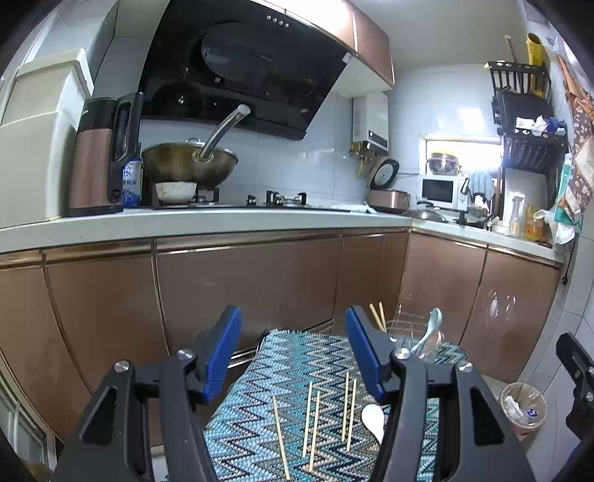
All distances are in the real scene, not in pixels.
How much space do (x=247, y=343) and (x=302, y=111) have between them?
3.538ft

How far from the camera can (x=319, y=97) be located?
0.977m

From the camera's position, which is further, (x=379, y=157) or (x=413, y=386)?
(x=379, y=157)

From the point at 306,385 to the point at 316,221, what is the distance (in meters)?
0.431

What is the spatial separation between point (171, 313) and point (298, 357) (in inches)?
12.53

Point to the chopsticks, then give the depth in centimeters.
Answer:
(315, 426), 31.4 centimeters

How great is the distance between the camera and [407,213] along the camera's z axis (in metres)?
1.196

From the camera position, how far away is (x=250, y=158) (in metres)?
1.074

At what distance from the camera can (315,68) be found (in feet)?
2.645

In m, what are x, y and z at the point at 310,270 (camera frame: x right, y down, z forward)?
(0.050, 0.062, 0.682)

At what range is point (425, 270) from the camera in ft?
3.504

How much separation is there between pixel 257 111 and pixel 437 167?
132.9cm

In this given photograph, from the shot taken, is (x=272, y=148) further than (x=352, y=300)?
Yes

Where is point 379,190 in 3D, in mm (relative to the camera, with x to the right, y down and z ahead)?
(617, -431, 1536)

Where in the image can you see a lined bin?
[522, 408]

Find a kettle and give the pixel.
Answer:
[98,156]

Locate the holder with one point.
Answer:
(419, 337)

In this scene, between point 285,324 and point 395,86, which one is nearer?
point 285,324

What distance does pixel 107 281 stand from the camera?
329 mm

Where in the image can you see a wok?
(189, 167)

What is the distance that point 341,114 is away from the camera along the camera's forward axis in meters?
1.399

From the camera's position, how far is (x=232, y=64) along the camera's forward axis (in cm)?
62.8
